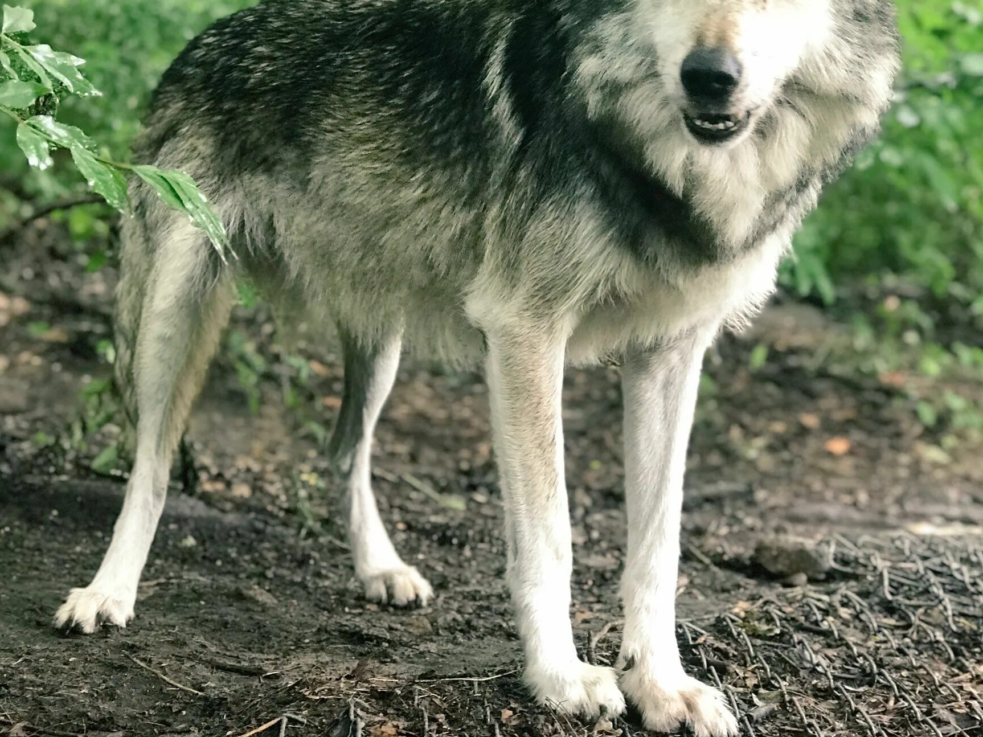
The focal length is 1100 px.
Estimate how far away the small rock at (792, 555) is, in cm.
403.1
